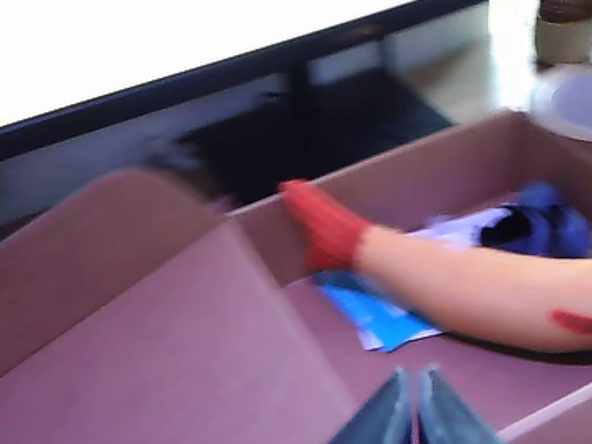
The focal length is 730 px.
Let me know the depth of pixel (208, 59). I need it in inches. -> ~17.5 in
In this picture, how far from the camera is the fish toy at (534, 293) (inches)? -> ~14.2 in
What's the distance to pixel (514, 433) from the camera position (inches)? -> ~11.0 in
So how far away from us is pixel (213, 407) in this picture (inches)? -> ~13.3 in
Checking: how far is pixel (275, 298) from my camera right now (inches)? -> ~14.3 in
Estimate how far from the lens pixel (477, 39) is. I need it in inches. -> ~27.5 in
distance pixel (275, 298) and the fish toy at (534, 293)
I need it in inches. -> ~5.1 in
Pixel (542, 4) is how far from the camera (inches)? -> ~24.1 in
